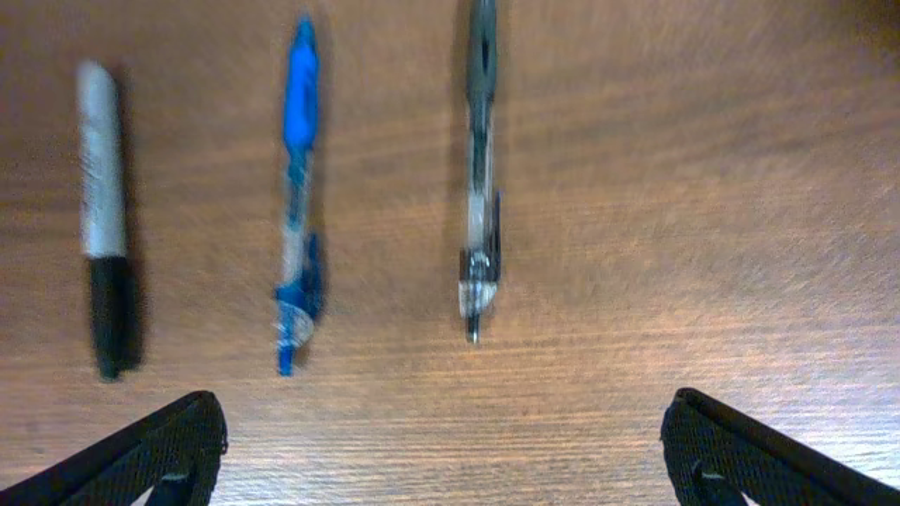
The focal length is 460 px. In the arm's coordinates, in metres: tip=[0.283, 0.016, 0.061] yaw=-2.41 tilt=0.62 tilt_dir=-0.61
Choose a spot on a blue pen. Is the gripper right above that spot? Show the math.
Blue pen: at (298, 294)
Going straight down, the gripper lands at: (480, 376)
Offset right in the picture ≈ -0.067 m
Offset up in the picture ≈ 0.030 m
Picture right, in the arm's axes = (cos(yaw), sin(yaw)) = (cos(-2.41), sin(-2.41)) = (-0.744, -0.668)
Picture up, in the arm's axes = (-sin(yaw), cos(yaw)) = (0.668, -0.744)
Move = offset right × picture right + offset up × picture up = -0.067 × (-0.744, -0.668) + 0.030 × (0.668, -0.744) = (0.070, 0.022) m
Target = tip + move = (0.283, 0.016) + (0.070, 0.022) = (0.353, 0.038) m
Distance to move = √(0.070² + 0.022²) = 0.073 m
Lined up (within 0.02 m)? 0.073 ≥ 0.02, so no
